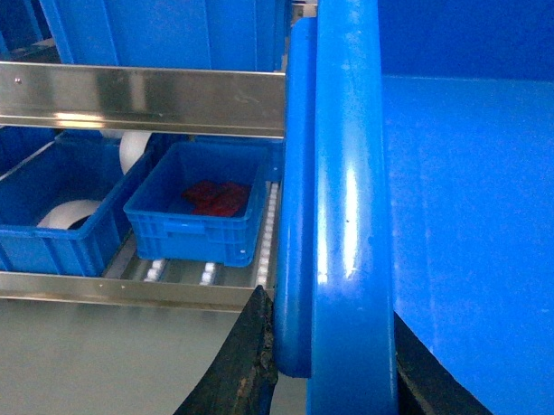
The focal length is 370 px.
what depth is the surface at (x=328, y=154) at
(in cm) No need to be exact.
8 centimetres
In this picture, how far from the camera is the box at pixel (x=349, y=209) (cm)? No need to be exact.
8 centimetres
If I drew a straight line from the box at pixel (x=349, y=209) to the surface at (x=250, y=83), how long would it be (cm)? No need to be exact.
43 centimetres
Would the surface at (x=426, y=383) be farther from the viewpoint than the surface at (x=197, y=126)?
nope
